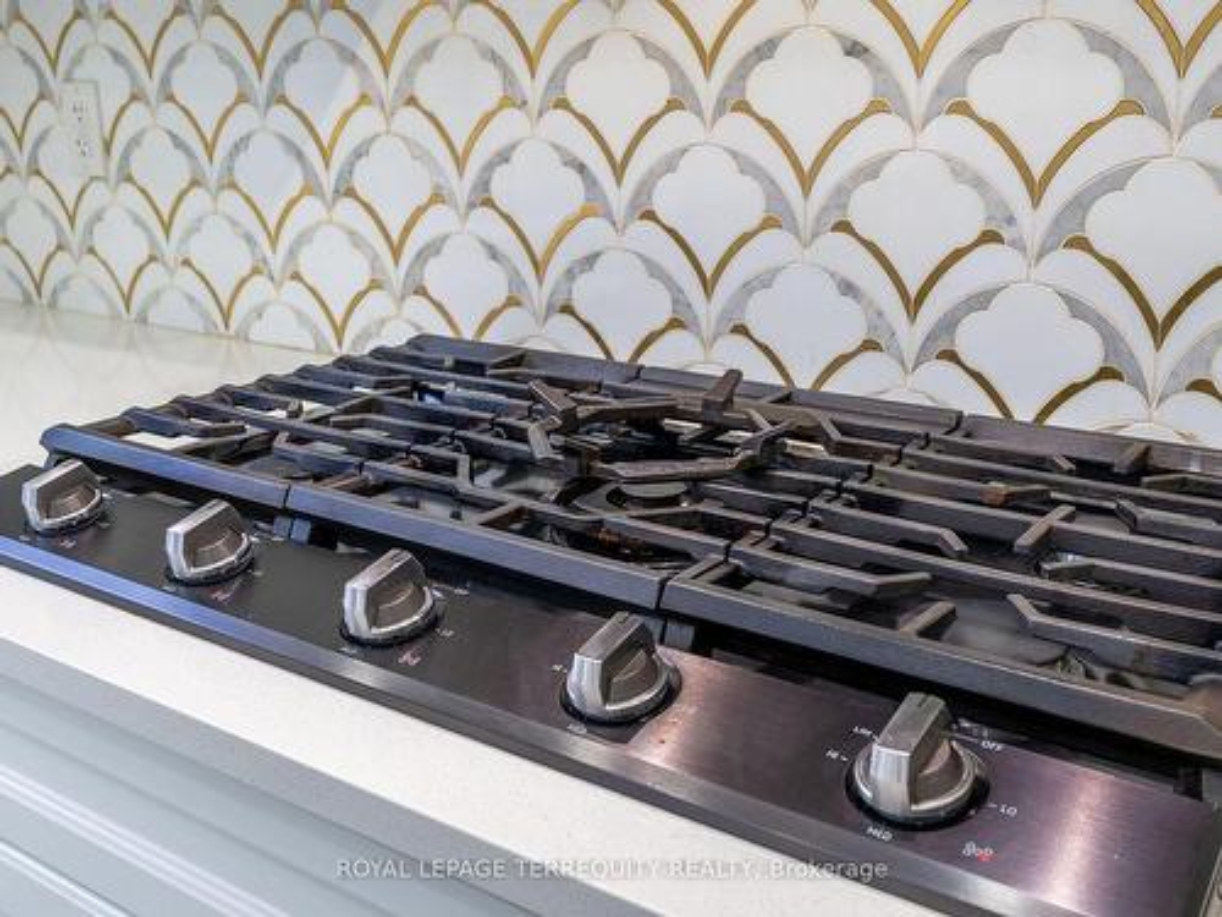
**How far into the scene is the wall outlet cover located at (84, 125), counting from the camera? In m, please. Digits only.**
1.89

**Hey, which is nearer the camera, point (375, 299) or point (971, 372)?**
point (971, 372)

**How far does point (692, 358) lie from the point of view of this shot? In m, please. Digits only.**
1.53

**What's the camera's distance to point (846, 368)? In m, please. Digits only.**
1.45

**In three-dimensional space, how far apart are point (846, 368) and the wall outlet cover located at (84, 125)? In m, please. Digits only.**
0.98

